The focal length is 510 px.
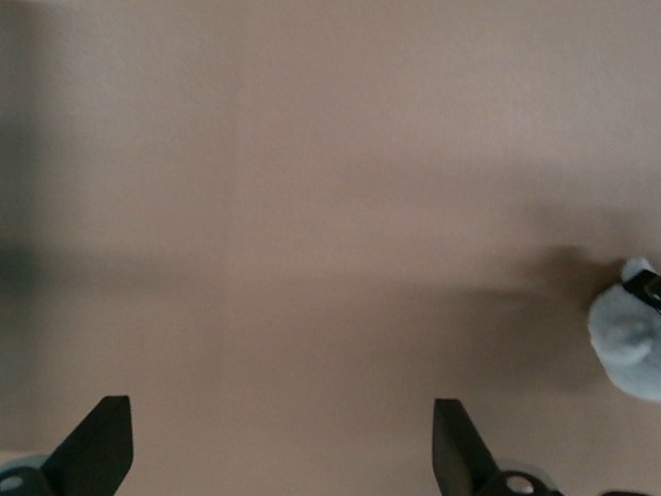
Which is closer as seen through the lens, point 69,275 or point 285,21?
point 285,21

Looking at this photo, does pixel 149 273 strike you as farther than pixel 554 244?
No

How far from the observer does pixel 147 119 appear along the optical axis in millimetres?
345

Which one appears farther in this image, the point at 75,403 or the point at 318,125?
the point at 75,403

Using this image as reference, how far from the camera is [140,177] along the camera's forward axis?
0.354 metres

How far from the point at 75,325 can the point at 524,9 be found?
1.292 ft

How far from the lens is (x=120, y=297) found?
37.4 cm

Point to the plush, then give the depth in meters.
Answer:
(653, 354), 0.347 meters

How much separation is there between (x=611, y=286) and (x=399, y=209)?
0.184 meters

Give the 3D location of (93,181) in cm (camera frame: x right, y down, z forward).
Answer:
(-16.7, -4.7, 35.1)

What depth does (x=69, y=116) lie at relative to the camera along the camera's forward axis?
339 millimetres

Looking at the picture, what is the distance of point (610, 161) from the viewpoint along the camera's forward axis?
0.384 meters

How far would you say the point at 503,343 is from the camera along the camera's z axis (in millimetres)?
414

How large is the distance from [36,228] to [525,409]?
0.407 meters

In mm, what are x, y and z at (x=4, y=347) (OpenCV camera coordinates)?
(-243, 74, 373)

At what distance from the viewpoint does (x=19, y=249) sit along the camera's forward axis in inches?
14.06

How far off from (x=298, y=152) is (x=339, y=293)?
0.362ft

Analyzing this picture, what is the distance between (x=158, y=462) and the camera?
41.1cm
